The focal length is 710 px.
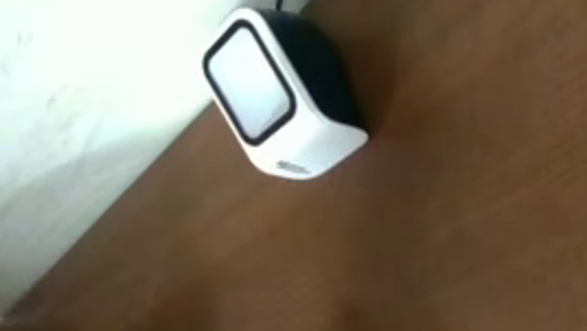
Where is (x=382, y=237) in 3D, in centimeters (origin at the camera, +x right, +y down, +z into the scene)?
(7.0, 5.6, 54.8)

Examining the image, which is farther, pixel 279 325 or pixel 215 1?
pixel 279 325

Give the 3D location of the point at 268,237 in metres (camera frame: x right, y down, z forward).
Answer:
(-0.020, 0.066, 0.662)

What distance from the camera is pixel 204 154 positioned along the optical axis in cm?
74.7

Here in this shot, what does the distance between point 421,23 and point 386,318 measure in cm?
22.6

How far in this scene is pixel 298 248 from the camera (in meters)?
0.63

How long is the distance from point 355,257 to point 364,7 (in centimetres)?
20.0

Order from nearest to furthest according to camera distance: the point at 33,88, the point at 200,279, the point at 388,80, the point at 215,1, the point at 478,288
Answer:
the point at 478,288 → the point at 388,80 → the point at 215,1 → the point at 33,88 → the point at 200,279

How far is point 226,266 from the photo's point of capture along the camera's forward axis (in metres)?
0.72

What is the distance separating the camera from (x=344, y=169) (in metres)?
0.58

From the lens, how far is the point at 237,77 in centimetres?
55.8

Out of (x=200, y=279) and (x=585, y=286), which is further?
(x=200, y=279)

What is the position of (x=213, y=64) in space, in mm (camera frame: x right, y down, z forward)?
(-60, -79, 572)

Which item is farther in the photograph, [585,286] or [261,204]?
[261,204]

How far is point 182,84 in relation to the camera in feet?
2.30

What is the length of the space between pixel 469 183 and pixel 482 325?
0.10 m

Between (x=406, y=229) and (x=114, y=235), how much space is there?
0.48 metres

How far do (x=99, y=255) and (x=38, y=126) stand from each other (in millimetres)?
284

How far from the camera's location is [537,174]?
439 mm

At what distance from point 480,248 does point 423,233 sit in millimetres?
52

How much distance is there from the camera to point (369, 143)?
56.1cm

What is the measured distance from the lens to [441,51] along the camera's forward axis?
0.50 m

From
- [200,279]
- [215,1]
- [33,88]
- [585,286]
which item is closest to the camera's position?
[585,286]
